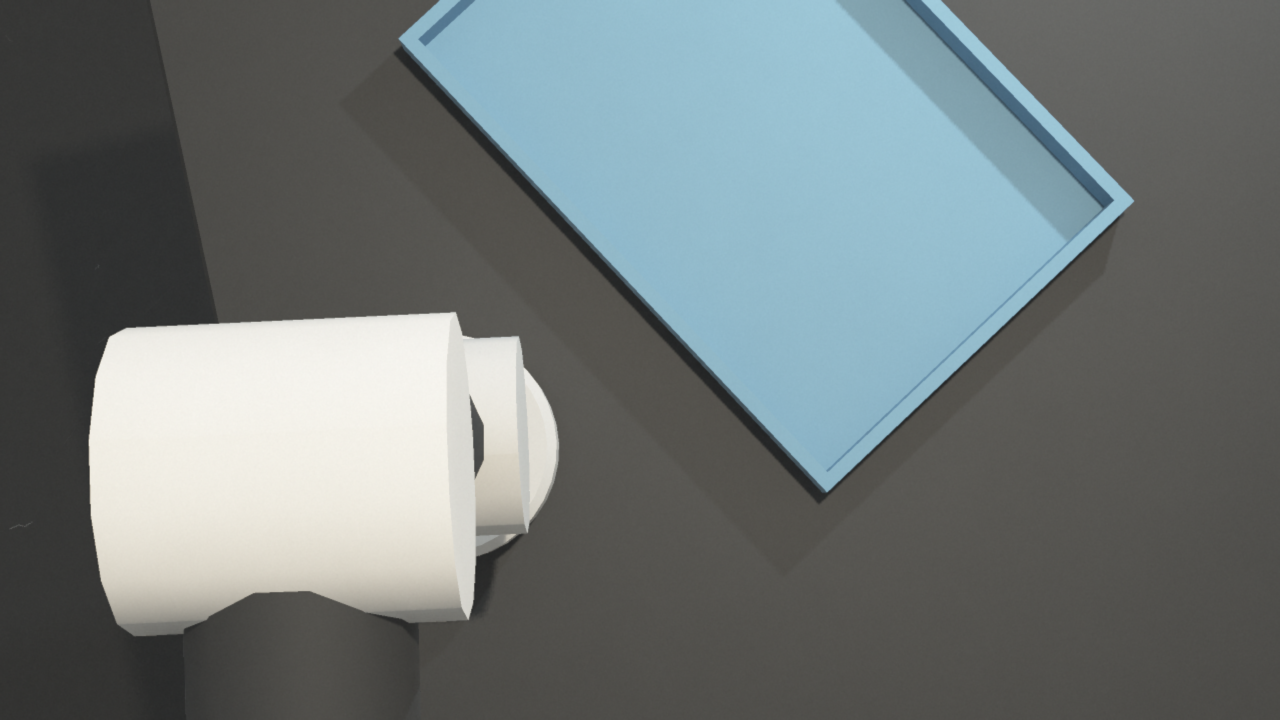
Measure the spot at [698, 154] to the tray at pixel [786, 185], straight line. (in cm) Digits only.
4.2
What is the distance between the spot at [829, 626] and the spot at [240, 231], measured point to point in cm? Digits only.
32.1
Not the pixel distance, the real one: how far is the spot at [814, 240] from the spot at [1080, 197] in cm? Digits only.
12.2
